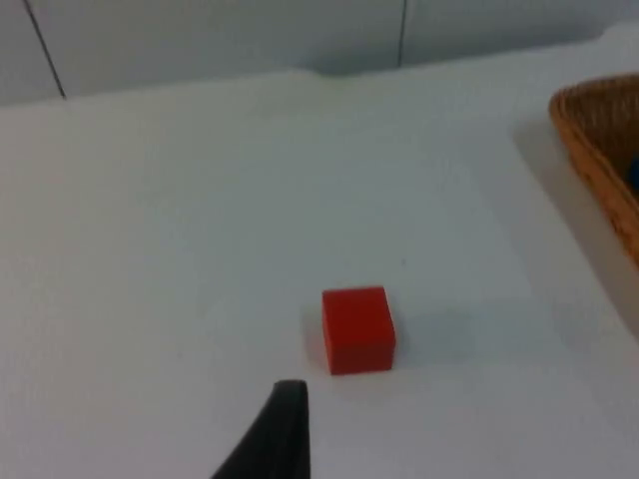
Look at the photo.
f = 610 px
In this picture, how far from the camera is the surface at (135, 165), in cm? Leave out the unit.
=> 62.7
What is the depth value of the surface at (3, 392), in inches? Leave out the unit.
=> 18.3
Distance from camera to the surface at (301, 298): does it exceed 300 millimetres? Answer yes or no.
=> Yes.
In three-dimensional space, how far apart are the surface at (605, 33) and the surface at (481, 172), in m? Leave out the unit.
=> 0.336
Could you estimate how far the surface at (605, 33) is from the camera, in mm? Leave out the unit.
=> 803
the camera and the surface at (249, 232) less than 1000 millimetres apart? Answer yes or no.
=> Yes.
